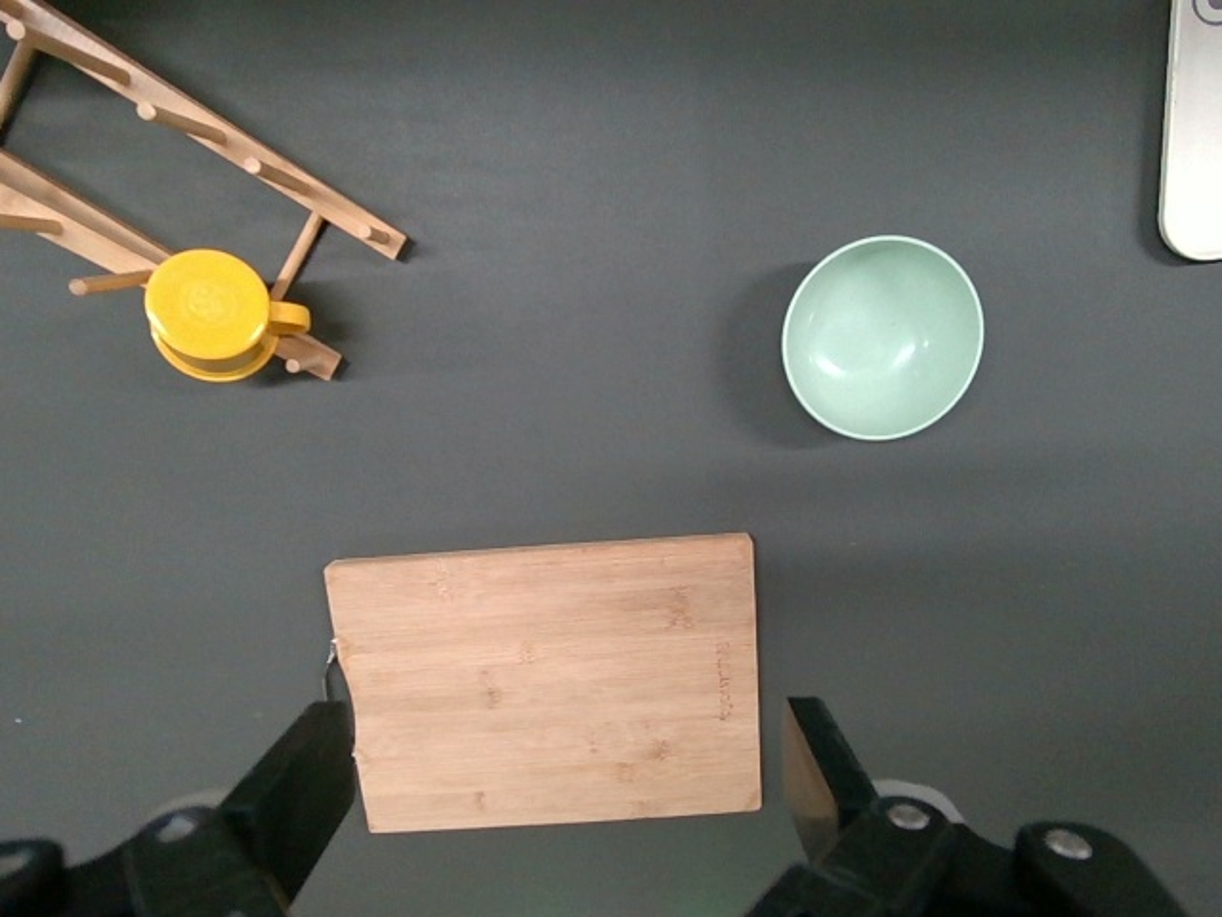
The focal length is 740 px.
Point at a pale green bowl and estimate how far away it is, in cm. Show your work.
Pixel: (884, 323)
Edge pixels: (883, 237), (883, 438)
Apparent size = 438 - 237 = 201 px
Real size ≈ 13.4 cm
Distance from the camera = focal length * real size / apparent size = 740 * 13.4 / 201 = 49.3 cm
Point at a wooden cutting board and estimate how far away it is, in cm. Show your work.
Pixel: (562, 682)
Edge pixels: (351, 698), (757, 671)
Apparent size = sqrt((757 - 351)^2 + (698 - 671)^2) = 407 px
Real size ≈ 32.5 cm
Distance from the camera = focal length * real size / apparent size = 740 * 32.5 / 407 = 59.1 cm
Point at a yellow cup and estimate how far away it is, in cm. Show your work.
Pixel: (218, 325)
Edge pixels: (153, 272), (267, 358)
Apparent size = sqrt((267 - 153)^2 + (358 - 272)^2) = 143 px
Real size ≈ 8.3 cm
Distance from the camera = focal length * real size / apparent size = 740 * 8.3 / 143 = 43.0 cm
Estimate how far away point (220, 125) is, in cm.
46.4
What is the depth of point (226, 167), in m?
0.518
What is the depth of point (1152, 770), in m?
0.617
